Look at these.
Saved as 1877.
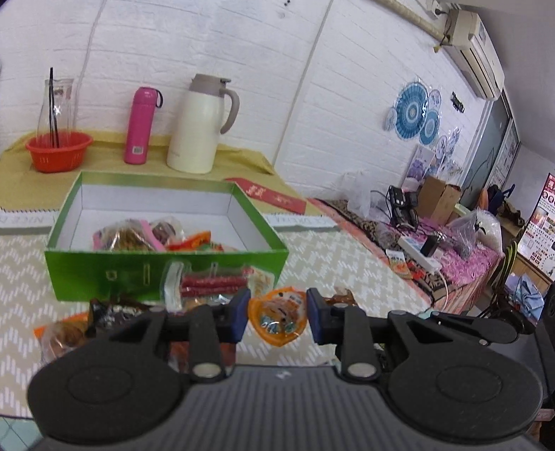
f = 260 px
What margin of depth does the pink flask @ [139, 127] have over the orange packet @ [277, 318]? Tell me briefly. Roughly 17 inches.
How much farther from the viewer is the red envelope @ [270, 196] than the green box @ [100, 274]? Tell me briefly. 18 inches more distance.
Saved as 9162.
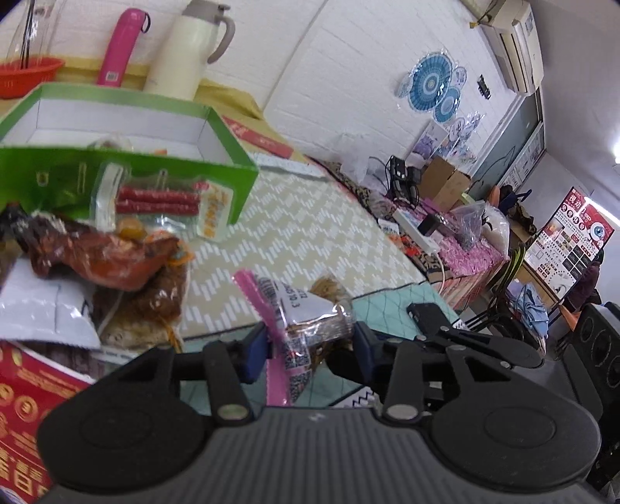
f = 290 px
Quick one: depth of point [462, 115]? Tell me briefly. 55 inches, roughly.
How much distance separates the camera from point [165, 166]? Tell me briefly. Depth: 8 inches.
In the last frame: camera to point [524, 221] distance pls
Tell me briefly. Somewhere near 82 inches.
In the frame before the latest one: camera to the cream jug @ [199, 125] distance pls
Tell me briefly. It's 24 inches away.
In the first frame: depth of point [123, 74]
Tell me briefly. 21 inches.
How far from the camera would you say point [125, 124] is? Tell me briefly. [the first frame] Maybe 24 inches.
